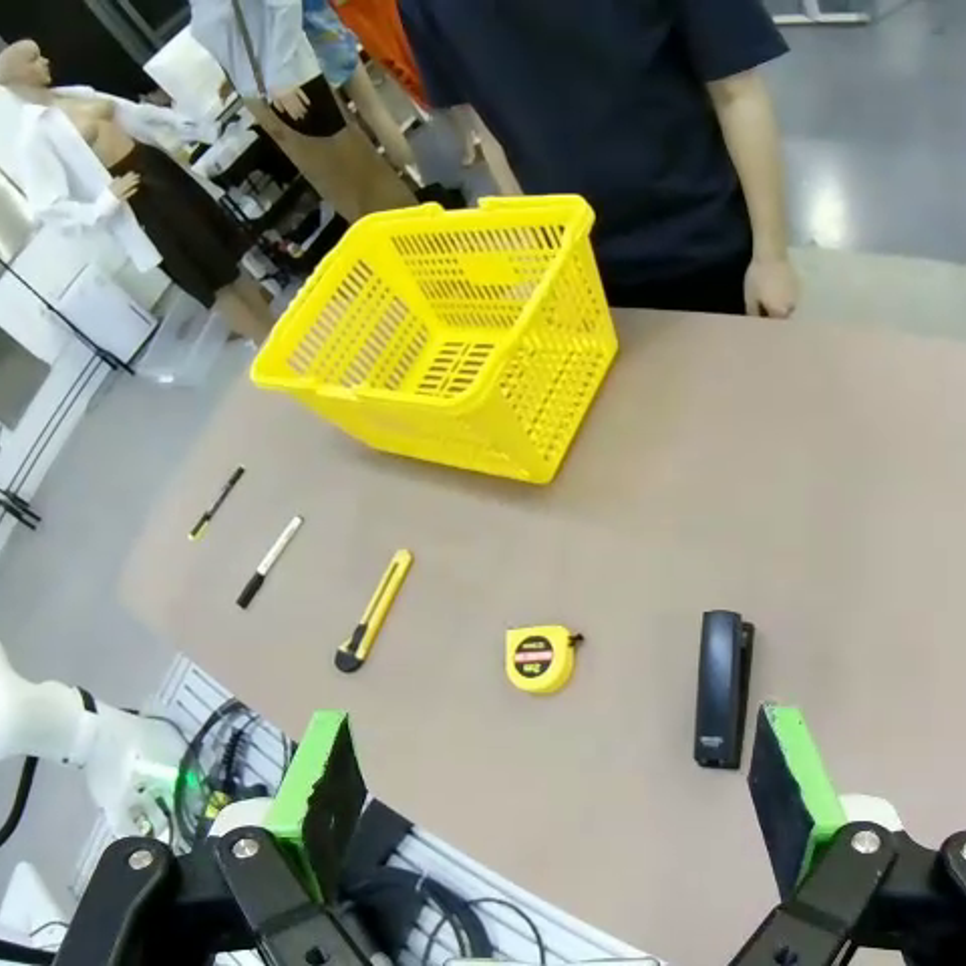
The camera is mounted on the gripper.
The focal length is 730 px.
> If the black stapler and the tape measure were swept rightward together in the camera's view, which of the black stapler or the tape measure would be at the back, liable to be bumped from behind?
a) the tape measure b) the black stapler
a)
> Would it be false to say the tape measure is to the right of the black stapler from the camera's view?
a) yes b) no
a)
